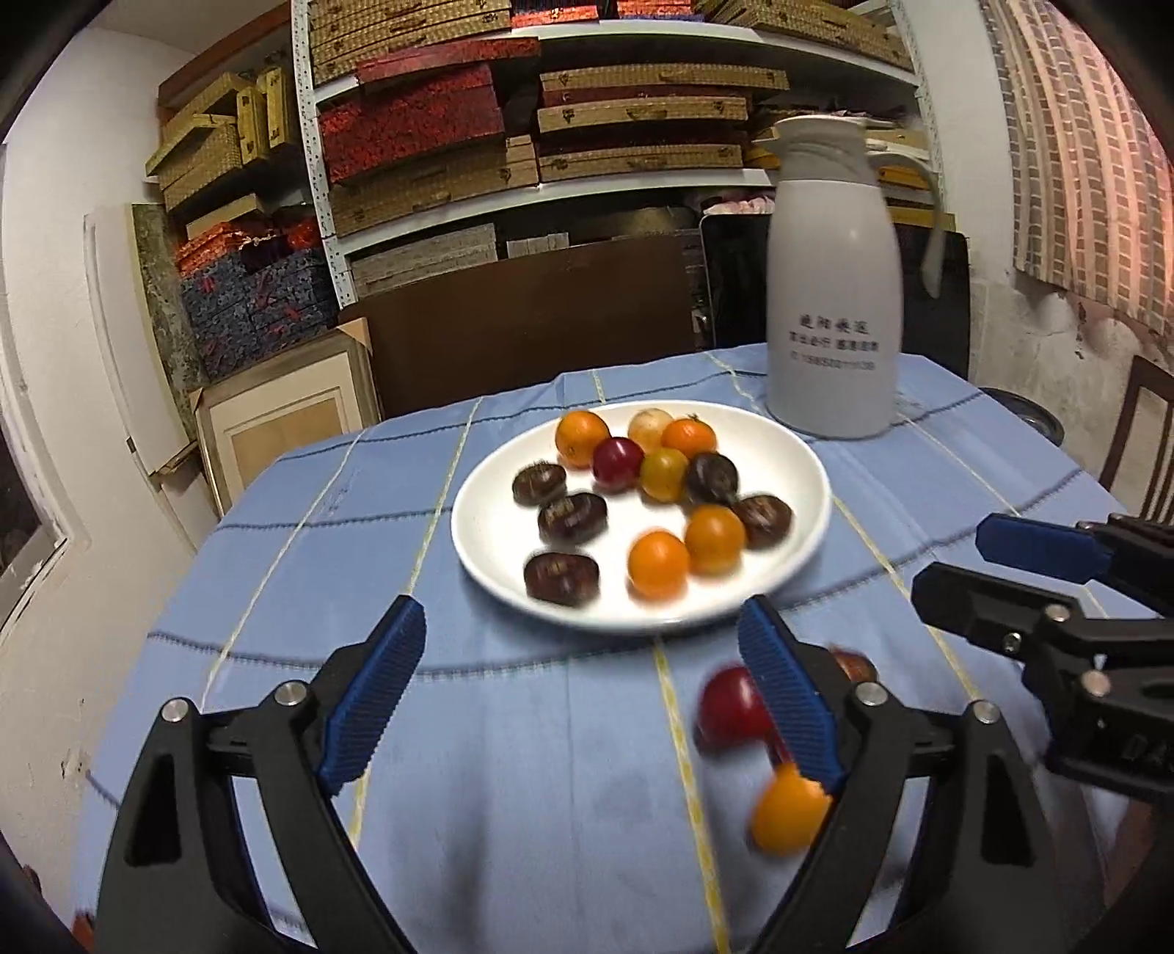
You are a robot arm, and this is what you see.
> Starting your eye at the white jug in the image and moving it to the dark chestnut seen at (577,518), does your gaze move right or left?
left
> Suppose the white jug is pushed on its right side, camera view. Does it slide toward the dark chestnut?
yes
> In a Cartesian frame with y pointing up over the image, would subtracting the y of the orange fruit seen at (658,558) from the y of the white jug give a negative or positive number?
positive
